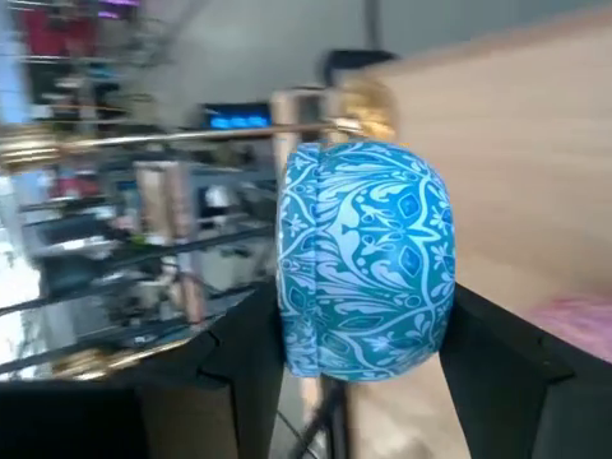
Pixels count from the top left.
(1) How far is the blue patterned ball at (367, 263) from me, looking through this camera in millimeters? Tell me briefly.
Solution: About 83mm.
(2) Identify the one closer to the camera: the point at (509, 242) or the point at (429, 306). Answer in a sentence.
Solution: The point at (429, 306) is closest.
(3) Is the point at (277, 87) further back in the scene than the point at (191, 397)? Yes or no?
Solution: yes
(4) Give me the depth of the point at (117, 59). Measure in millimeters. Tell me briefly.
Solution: About 4850mm from the camera.
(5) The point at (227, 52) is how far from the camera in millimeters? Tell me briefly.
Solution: Looks like 3238mm.
